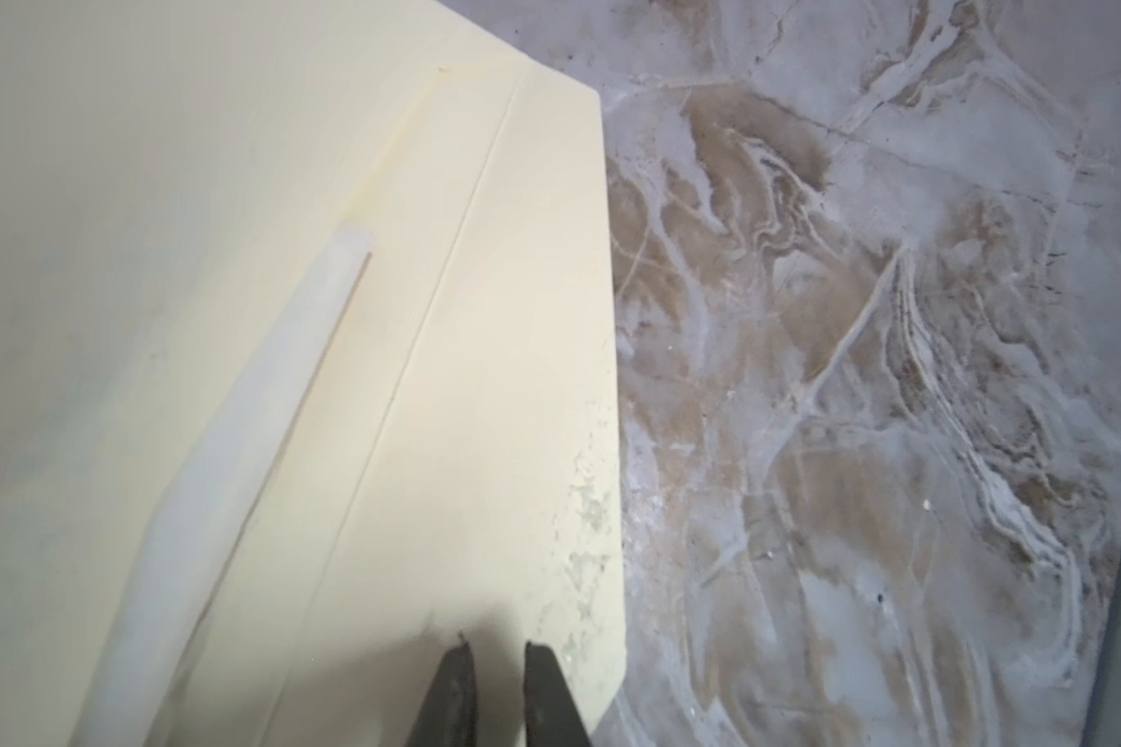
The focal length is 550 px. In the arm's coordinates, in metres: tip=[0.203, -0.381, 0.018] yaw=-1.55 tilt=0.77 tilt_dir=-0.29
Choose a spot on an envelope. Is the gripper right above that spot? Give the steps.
Envelope: pixel (65, 279)
Going straight down, the gripper lands at: (490, 684)
Error right in the picture ~ -0.072 m
Error up in the picture ~ 0.063 m
Picture right, in the arm's axes = (cos(yaw), sin(yaw)) = (cos(-1.55), sin(-1.55)) = (0.021, -1.000)
Picture up, in the arm's axes = (-sin(yaw), cos(yaw)) = (1.000, 0.021)
Move = error right * picture right + error up * picture up = -0.072 * (0.021, -1.000) + 0.063 * (1.000, 0.021) = (0.061, 0.073) m
New position = tip + move = (0.203, -0.381) + (0.061, 0.073) = (0.264, -0.308) m
Length of the move = sqrt(0.061**2 + 0.073**2) = 0.095 m
Lined up (within 0.02 m)? 0.095 >= 0.02, so no
